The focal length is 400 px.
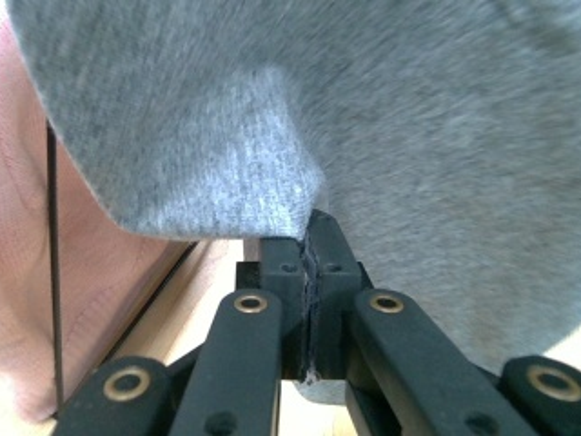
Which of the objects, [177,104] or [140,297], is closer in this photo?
[177,104]

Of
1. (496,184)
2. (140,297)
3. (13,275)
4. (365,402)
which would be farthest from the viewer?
(140,297)

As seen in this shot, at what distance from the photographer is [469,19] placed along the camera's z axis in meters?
0.09

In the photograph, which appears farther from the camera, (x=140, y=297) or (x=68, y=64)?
(x=140, y=297)

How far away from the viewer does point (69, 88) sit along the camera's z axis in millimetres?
77

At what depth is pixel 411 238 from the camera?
0.14 m

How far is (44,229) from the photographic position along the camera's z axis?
152 mm

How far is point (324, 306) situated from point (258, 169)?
0.04 meters

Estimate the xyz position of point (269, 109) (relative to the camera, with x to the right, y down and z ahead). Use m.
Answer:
(-0.005, -0.027, 0.098)

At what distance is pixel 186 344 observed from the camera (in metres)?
0.25

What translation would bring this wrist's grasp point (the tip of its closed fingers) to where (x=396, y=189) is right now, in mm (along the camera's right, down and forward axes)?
(34, -16, 12)

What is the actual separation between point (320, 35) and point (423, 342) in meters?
0.07

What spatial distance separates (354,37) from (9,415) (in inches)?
10.39

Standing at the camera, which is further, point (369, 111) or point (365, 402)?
point (369, 111)

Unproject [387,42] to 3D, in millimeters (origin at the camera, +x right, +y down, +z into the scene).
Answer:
(23, -42, 96)

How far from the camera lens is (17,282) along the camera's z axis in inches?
5.80

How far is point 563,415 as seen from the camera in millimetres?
53

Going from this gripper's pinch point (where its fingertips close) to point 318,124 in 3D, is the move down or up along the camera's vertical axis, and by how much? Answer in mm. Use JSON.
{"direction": "up", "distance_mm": 33}

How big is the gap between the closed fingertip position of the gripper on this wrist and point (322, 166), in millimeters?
26

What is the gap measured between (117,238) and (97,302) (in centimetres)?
3.7

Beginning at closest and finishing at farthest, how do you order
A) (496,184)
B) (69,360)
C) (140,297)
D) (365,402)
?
1. (365,402)
2. (496,184)
3. (69,360)
4. (140,297)

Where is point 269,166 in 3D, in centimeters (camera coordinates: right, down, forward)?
(-0.5, -1.3, 9.9)

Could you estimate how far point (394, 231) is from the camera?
0.14 metres

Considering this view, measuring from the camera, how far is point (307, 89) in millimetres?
102

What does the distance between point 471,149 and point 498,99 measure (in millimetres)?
14

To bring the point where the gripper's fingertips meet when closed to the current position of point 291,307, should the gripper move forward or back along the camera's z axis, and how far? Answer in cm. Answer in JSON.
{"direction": "back", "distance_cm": 3.2}
